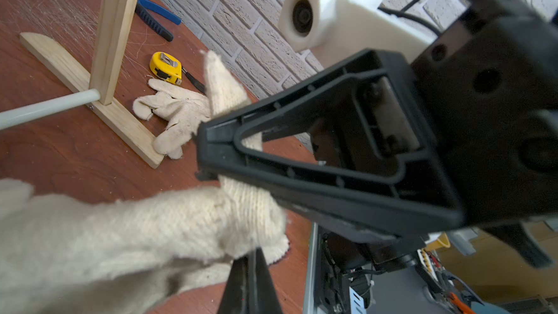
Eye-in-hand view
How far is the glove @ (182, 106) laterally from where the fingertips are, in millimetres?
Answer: About 108 millimetres left.
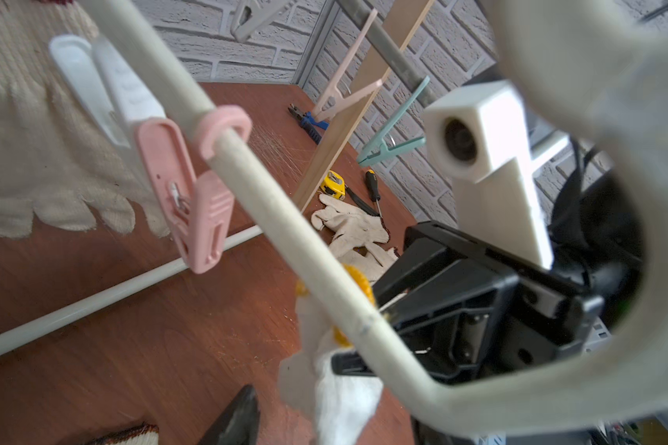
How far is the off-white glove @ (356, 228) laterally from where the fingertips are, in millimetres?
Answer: About 38 millimetres right.
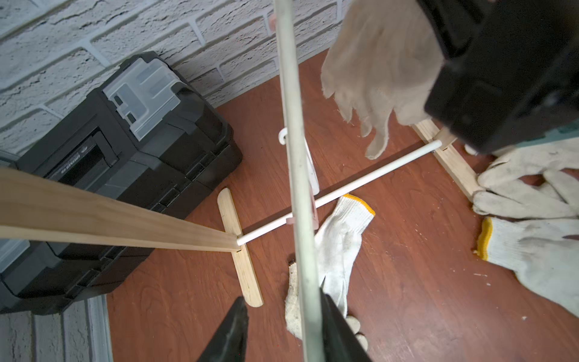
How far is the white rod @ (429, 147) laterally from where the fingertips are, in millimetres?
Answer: About 266 millimetres right.
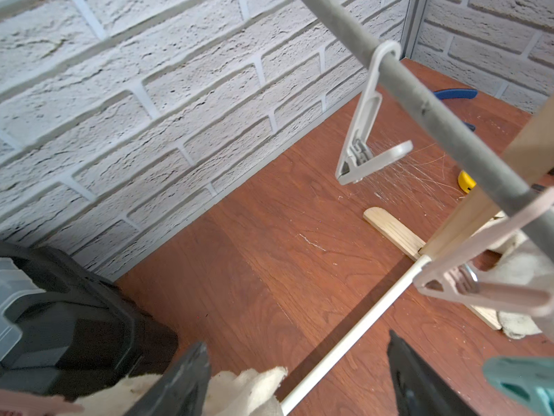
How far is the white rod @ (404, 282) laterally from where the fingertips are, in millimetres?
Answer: About 144 millimetres right.
